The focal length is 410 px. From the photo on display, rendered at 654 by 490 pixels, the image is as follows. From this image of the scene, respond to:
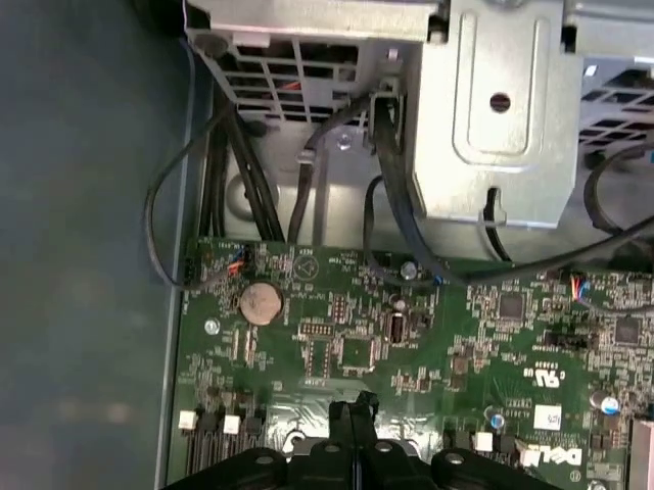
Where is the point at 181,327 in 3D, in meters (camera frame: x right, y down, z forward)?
(-0.072, 0.038, 0.202)

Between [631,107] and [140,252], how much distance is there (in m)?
0.20

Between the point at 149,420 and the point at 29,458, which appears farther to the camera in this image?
the point at 149,420

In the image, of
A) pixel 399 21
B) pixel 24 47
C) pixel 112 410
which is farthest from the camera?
pixel 112 410

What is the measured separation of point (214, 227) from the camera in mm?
215

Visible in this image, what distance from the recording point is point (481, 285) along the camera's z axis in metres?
0.20

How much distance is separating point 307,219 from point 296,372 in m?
0.08

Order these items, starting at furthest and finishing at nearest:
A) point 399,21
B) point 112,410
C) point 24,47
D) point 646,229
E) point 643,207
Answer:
point 643,207
point 646,229
point 112,410
point 399,21
point 24,47

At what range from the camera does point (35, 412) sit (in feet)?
0.34

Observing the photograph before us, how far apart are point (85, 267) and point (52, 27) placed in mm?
66

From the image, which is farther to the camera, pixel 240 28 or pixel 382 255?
pixel 382 255

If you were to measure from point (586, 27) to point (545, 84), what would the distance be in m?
0.02

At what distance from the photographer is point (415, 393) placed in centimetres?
19.9

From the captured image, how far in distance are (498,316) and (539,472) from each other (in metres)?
0.08

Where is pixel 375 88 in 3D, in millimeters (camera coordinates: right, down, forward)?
(19, -63, 157)

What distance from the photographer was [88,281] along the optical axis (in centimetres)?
12.5

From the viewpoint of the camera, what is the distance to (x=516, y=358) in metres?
0.20

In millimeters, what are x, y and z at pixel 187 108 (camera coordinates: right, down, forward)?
(-66, -68, 192)

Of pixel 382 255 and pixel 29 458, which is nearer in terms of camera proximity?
pixel 29 458

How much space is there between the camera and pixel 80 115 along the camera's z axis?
115 millimetres

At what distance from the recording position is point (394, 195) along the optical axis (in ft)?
0.43

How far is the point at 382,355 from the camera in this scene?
0.655ft

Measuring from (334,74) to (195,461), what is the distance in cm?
18.5
